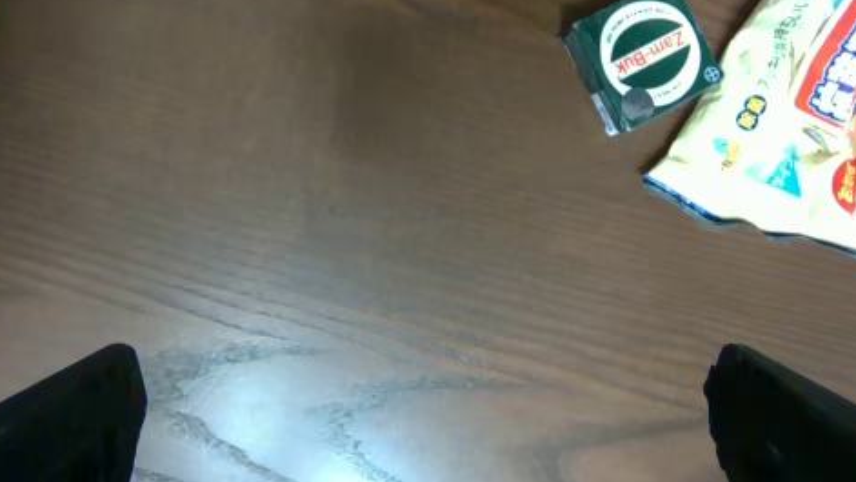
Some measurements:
> Can the hand, opened 4 inches, get around the teal packet at (637, 44)?
yes
> How far away does the teal packet at (637, 44) sit from the point where this was shot? I need it in inches. Roughly is fine. Reply in plain English.
Roughly 12 inches from the viewpoint.
